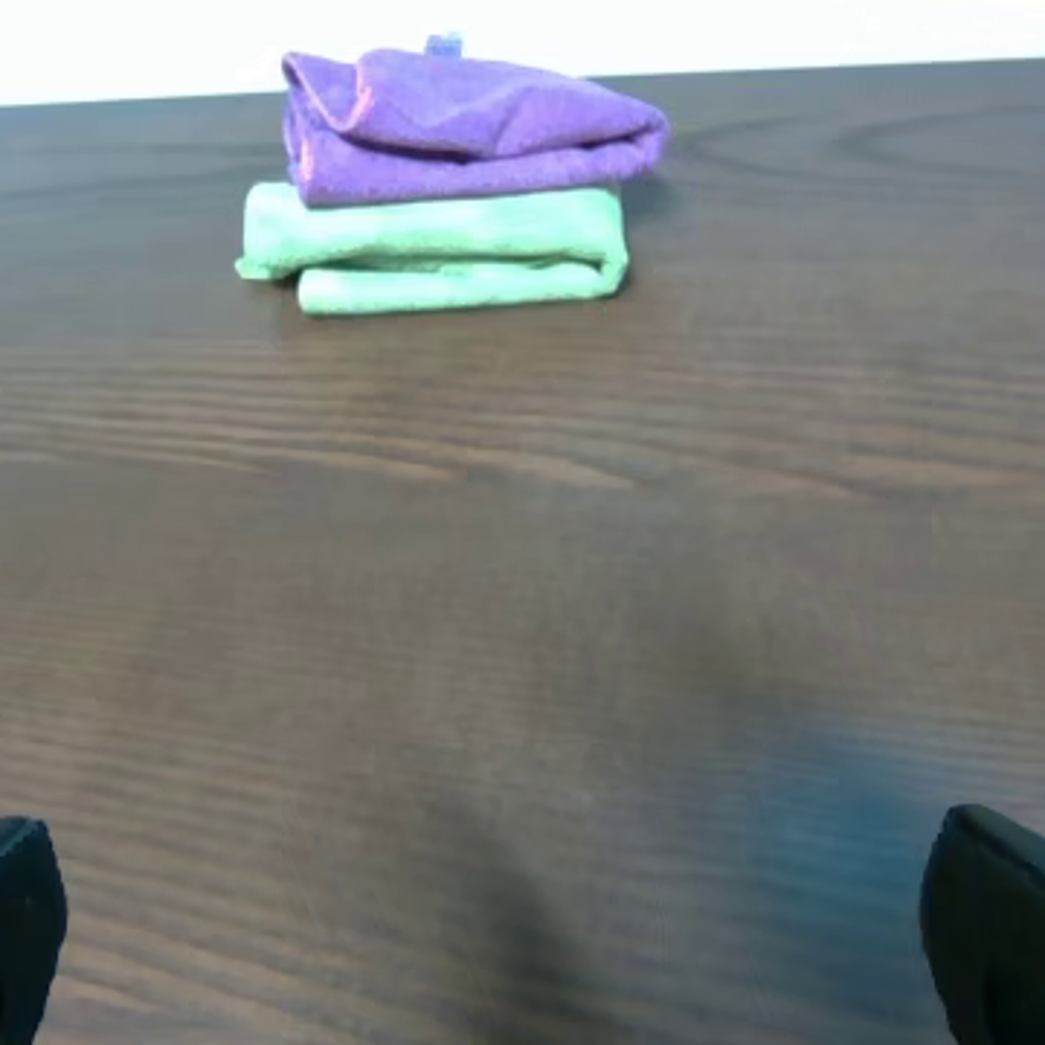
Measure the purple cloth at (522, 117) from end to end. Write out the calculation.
Real span ~ 15.0 cm
Endpoints: (285, 132), (653, 109)
Span in the image = sqrt((653 - 285)**2 + (132 - 109)**2) = 369 px
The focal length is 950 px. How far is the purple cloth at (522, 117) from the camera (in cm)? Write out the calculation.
Depth = focal length * real span / span in the image = 950 * 15.0 / 369 = 38.6 cm
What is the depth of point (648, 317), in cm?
38.3
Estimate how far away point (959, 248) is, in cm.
39.1
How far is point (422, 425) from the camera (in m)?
0.35
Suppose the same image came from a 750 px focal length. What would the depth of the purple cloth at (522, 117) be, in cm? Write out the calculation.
Depth = focal length * real span / span in the image = 750 * 15.0 / 369 = 30.5 cm
